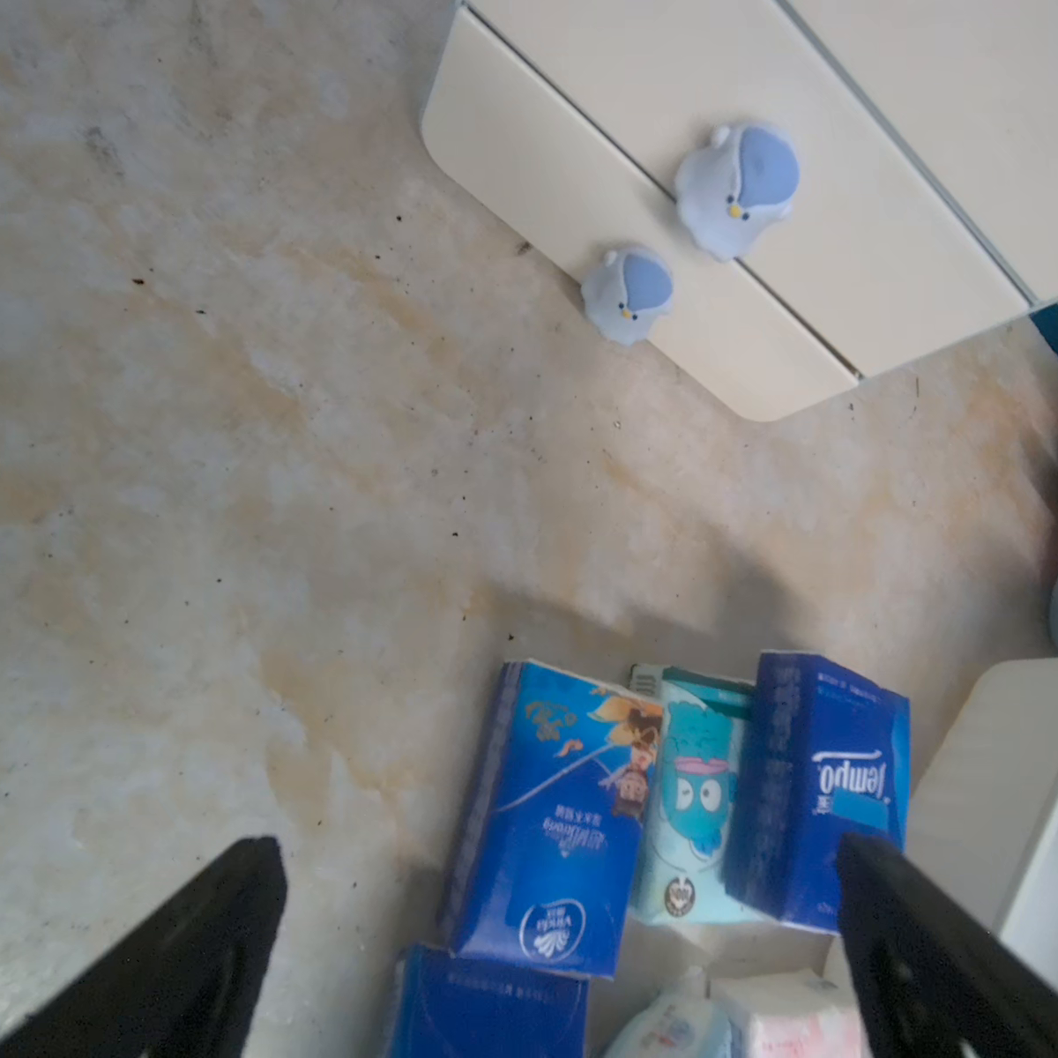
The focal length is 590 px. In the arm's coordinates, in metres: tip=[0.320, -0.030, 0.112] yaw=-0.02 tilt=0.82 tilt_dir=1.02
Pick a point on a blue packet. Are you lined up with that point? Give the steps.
Blue packet: pixel (823, 777)
Spot straight below the gripper: (417, 773)
Offset right in the picture ≈ 0.105 m
Offset up in the picture ≈ -0.001 m
Picture right, in the arm's axes = (cos(yaw), sin(yaw)) = (cos(-0.02), sin(-0.02)) = (1.000, -0.020)
Picture up, in the arm's axes = (-sin(yaw), cos(yaw)) = (0.020, 1.000)
Move = offset right × picture right + offset up × picture up = 0.105 × (1.000, -0.020) + (-0.001) × (0.020, 1.000) = (0.105, -0.003) m
Target = tip + move = (0.320, -0.030) + (0.105, -0.003) = (0.425, -0.033) m
Length of the move = √(0.105² + (-0.003)²) = 0.105 m
Lined up (within 0.02 m)? 0.105 ≥ 0.02, so no
